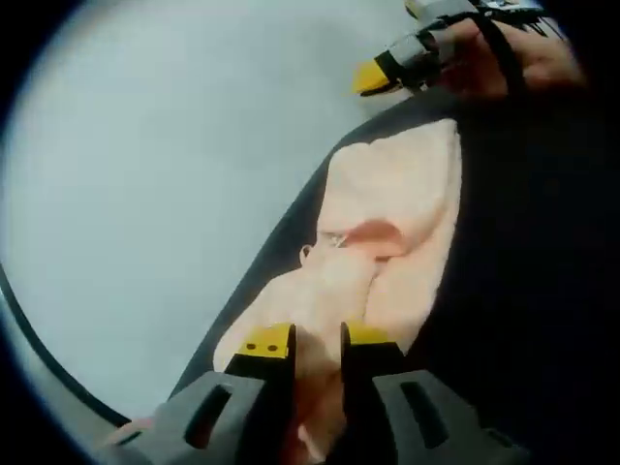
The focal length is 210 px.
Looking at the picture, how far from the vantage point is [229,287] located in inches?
17.85

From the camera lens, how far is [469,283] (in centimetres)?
8.4

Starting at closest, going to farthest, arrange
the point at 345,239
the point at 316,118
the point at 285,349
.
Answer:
1. the point at 285,349
2. the point at 345,239
3. the point at 316,118

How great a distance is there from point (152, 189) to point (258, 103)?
0.36 m

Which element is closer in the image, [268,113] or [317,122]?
[268,113]

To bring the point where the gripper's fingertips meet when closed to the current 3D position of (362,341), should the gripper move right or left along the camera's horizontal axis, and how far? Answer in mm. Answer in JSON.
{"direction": "right", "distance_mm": 25}

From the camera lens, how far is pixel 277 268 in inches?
12.60

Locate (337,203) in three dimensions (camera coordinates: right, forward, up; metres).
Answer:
(0.026, 0.228, 0.033)

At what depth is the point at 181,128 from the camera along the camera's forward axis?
0.38 meters

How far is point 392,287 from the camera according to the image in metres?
0.12

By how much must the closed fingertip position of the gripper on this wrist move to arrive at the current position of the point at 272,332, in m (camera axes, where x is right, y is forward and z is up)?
(-0.019, -0.027, -0.002)

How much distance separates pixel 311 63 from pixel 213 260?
72.9 centimetres

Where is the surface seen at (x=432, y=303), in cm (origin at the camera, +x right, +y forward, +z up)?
(6.6, 9.6, -3.9)

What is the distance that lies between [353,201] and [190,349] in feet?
1.69

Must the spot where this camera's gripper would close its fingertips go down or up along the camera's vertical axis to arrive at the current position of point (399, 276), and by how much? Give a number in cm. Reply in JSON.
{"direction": "up", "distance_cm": 2.2}

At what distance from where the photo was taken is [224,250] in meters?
0.45

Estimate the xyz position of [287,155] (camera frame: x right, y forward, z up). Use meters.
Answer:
(-0.074, 0.534, 0.213)

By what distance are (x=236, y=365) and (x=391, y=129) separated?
0.41 metres

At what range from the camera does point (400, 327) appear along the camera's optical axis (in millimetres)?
101

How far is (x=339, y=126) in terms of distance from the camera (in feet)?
2.06

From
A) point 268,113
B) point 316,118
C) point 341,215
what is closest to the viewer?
point 341,215

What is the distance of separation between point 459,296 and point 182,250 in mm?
492

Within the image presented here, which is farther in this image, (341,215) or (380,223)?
(341,215)

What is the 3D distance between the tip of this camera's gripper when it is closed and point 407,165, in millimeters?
152

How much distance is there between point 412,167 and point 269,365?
0.598 ft

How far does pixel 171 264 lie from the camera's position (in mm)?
386

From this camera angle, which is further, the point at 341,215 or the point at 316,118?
the point at 316,118
